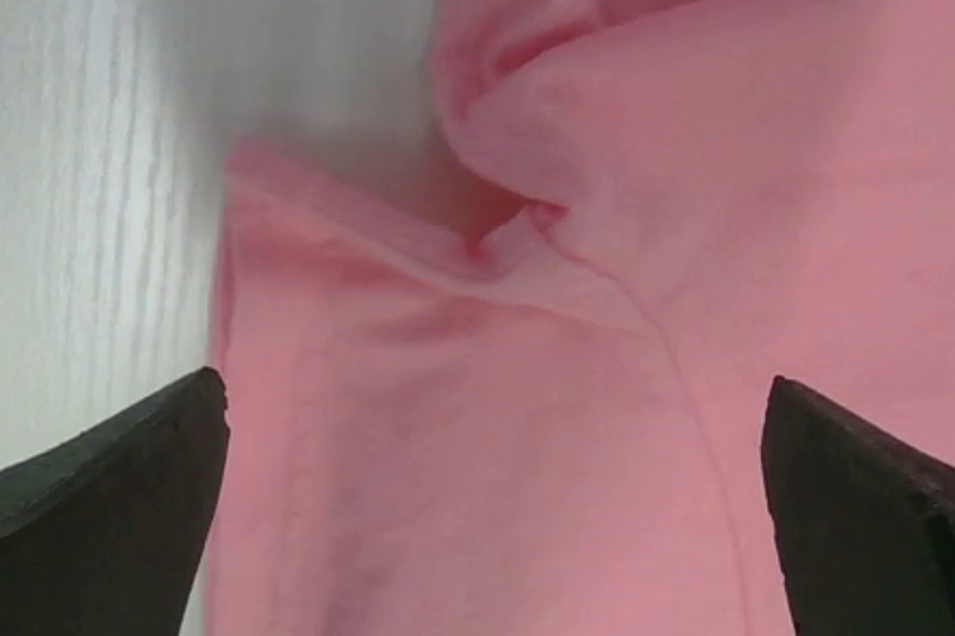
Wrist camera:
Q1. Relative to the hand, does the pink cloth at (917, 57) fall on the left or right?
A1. Right

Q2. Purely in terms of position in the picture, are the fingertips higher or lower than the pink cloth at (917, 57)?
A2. Lower

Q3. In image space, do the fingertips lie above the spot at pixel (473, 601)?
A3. Yes

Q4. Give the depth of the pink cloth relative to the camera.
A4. 8.6 inches

